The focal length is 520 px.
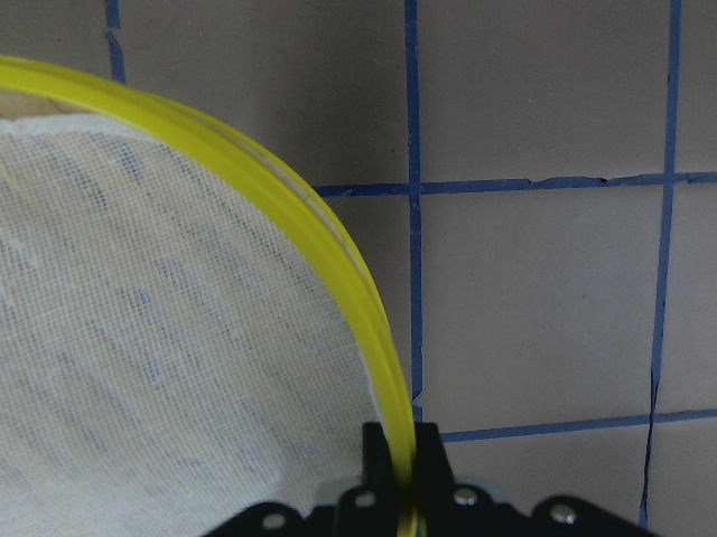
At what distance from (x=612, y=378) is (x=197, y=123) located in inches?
19.56

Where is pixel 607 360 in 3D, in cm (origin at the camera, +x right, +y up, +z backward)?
(23.8, -8.9, -50.3)

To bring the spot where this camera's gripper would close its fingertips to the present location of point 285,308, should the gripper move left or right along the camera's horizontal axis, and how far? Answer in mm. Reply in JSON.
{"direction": "left", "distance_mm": 35}

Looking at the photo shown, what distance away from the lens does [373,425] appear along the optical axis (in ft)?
0.518

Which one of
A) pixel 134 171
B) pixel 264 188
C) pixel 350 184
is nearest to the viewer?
pixel 264 188

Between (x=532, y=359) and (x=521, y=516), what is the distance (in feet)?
1.334

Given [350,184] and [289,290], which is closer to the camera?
[289,290]

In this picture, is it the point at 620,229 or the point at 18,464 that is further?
the point at 620,229

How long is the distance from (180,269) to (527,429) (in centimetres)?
43.9

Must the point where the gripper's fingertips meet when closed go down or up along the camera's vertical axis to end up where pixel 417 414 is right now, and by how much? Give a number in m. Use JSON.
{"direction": "down", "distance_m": 0.081}

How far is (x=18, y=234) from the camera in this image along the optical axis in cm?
15.6

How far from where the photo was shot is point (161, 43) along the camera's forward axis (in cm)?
41.2

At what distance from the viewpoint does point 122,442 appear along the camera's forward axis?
0.169m

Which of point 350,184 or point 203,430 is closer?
point 203,430

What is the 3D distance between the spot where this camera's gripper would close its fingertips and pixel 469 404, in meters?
0.357

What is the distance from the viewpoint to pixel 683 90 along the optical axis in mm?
461

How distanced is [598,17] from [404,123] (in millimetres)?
189

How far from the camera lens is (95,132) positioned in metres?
0.150

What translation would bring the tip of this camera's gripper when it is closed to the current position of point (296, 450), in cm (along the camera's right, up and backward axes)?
(-3.3, -0.1, -0.9)

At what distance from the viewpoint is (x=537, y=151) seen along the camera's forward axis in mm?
458

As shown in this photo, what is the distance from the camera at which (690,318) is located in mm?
503

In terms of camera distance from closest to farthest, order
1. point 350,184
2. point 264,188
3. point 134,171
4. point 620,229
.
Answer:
point 264,188 → point 134,171 → point 350,184 → point 620,229

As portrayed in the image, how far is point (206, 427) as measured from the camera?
0.556ft

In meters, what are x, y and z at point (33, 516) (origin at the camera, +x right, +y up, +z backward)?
(-0.110, -0.083, -0.173)

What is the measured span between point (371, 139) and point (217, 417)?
32.1cm

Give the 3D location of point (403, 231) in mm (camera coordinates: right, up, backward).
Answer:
(38, 33, -459)

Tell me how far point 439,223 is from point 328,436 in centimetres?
32.0
